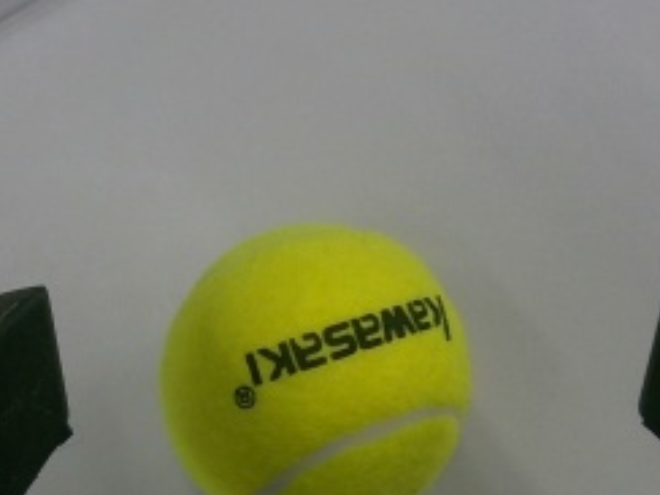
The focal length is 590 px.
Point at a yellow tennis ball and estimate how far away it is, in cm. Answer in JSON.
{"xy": [317, 377], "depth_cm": 10.1}
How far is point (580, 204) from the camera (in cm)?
17.6
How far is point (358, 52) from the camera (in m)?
0.197
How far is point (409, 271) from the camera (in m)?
0.112
